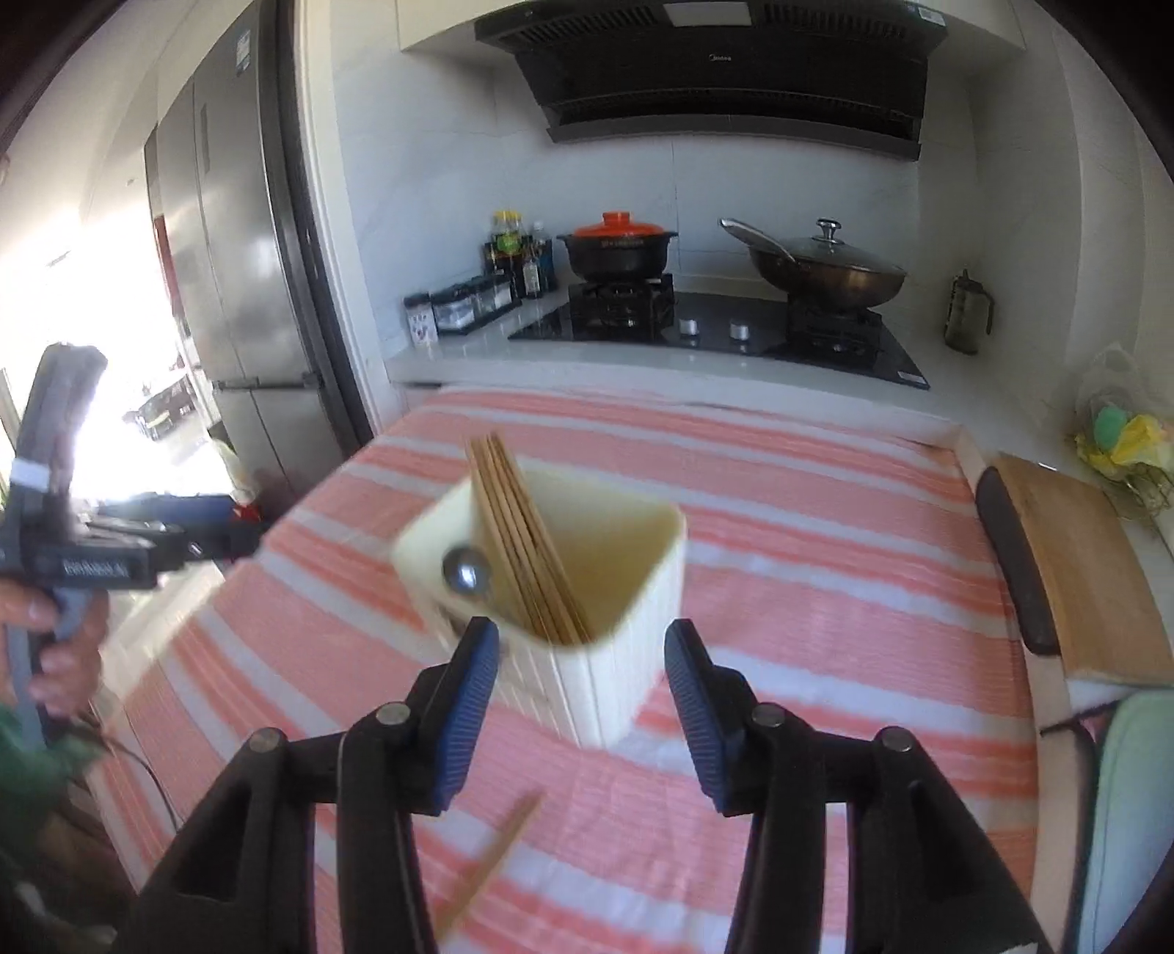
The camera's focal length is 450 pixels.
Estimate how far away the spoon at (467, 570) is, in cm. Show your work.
Physical size ~ 3.6 cm
Edges: (441, 568), (490, 572)
Size in the image = sqrt((490 - 441)**2 + (572 - 568)**2) = 49 px
Distance = focal length * physical size / size in the image = 450 * 3.6 / 49 = 33.1 cm
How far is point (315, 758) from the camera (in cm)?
6.5
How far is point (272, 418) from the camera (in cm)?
106.6
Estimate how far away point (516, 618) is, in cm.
30.8
